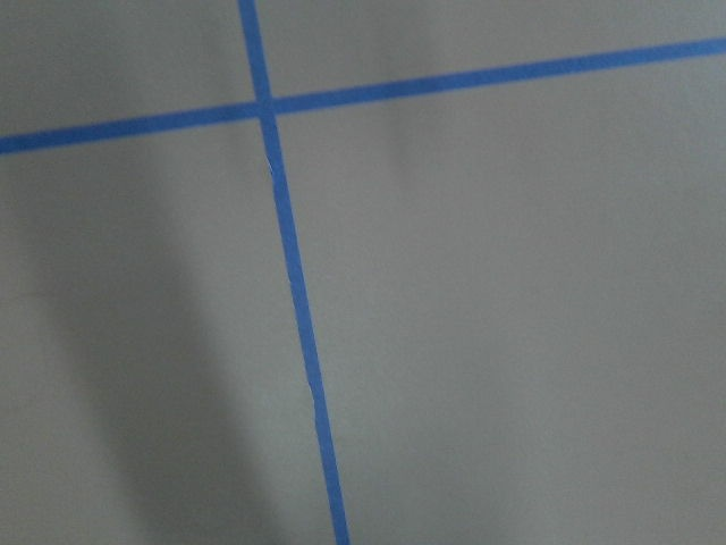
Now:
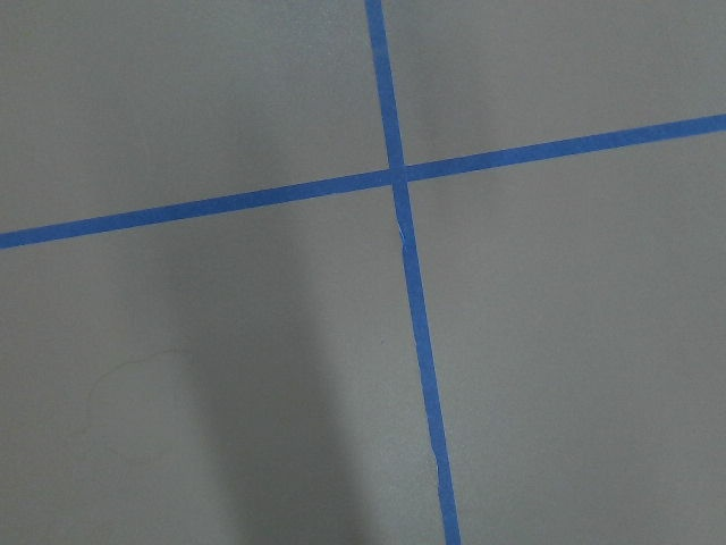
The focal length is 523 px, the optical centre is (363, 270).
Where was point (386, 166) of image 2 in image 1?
[252, 98]
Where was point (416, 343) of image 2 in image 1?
[290, 282]
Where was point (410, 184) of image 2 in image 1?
[278, 118]
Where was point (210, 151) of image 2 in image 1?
[56, 76]
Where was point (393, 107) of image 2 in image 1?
[258, 33]
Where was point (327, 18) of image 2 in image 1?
out of view
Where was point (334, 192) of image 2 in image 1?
[197, 125]
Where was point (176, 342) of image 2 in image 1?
[33, 286]
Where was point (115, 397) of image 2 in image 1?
out of view
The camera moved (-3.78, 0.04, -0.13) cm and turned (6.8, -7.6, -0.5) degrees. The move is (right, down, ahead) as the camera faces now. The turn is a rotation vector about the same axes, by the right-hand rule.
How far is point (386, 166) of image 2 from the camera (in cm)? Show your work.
Match in image 1: (252, 98)
Lens distortion: small
Corrected for the turn = (252, 98) rotated by (-6.8, 7.6, 0.5) degrees = (326, 166)
Disparity in x = 326 − 386 = -60 px
Pixels from centre = 326 − 363 = -37 px
Depth = (focal length × move right − pixels from centre × move ahead) ÷ disparity = (523 × (-3.78) − (-37) × (-0.13)) ÷ (-60) = (-1976.94 − 4.81) ÷ (-60) = -1981.75 ÷ (-60) = 33.0 cm
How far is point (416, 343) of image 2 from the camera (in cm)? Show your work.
Match in image 1: (290, 282)
Lens distortion: small
Corrected for the turn = (290, 282) rotated by (-6.8, 7.6, 0.5) degrees = (359, 344)
Disparity in x = 359 − 416 = -57 px
Pixels from centre = 359 − 363 = -4 px
Depth = (focal length × move right − pixels from centre × move ahead) ÷ disparity = (523 × (-3.78) − (-4) × (-0.13)) ÷ (-57) = (-1976.94 − 0.52) ÷ (-57) = -1977.46 ÷ (-57) = 34.7 cm
